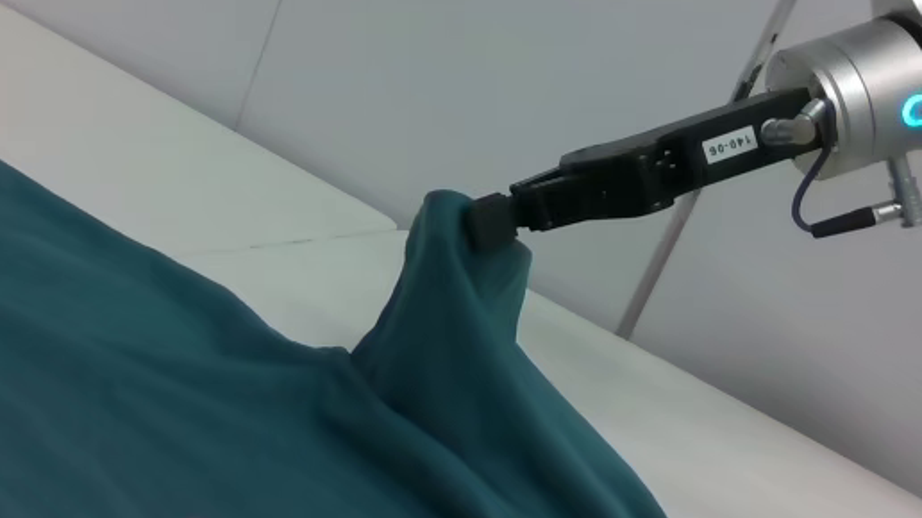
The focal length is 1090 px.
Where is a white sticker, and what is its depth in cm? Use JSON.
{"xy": [731, 140], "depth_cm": 44.9}
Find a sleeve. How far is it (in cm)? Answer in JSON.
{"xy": [460, 275], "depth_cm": 47.6}
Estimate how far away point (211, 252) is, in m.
0.652
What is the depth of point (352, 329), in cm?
61.6
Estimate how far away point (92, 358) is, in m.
0.452
